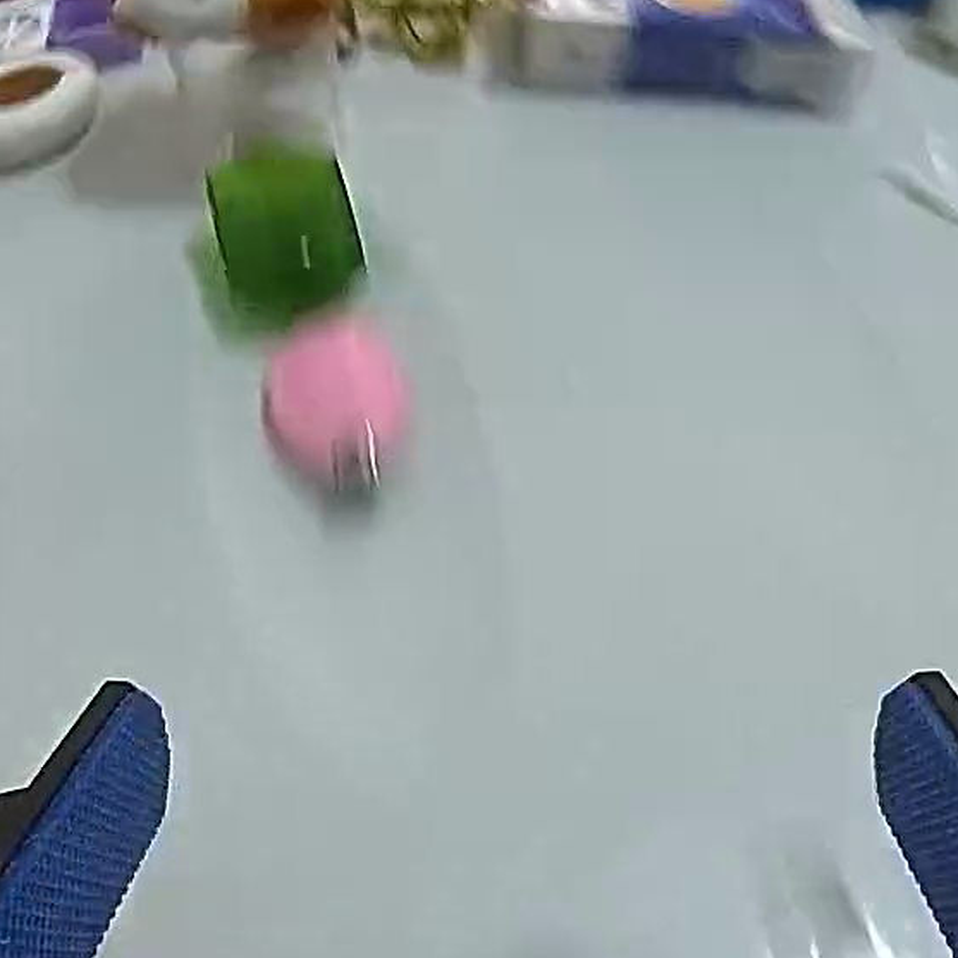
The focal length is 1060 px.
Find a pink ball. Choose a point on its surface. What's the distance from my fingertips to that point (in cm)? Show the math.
Where the fingertips would meet: pixel (526, 703), depth ≈ 13.1 cm
Pink ball: pixel (336, 405), depth ≈ 24.8 cm
Ahead = object depth - fingertip depth = 24.8 - 13.1 = 11.7 cm
Right of the fingertips ≈ -4.5 cm
Down from the fingertips ≈ -4.0 cm
Total distance = sqrt(ahead^2 + right^2 + down^2) = sqrt(11.7^2 + (-4.5)^2 + (-4.0)^2) = 13.2 cm
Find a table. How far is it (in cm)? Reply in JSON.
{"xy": [693, 616], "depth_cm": 22.6}
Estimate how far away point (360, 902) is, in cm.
18.2
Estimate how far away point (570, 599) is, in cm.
22.6
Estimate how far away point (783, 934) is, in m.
0.182
